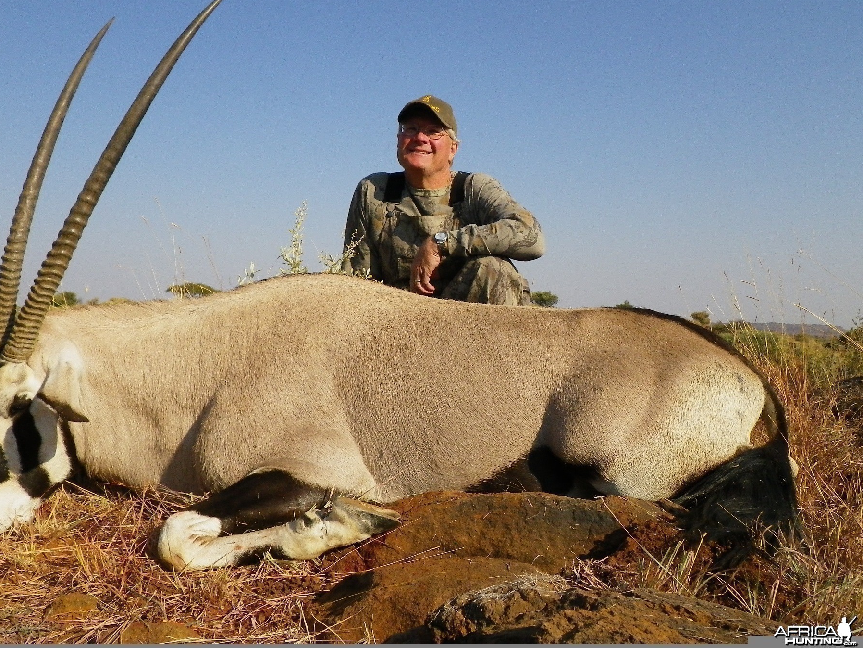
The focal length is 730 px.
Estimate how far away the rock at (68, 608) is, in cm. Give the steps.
Endpoints: (46, 609), (97, 606)
True size ~ 20.4 cm
Size in the image = sqrt((97 - 46)**2 + (609 - 606)**2) = 51 px
Depth = focal length * true size / size in the image = 730 * 20.4 / 51 = 292.0 cm
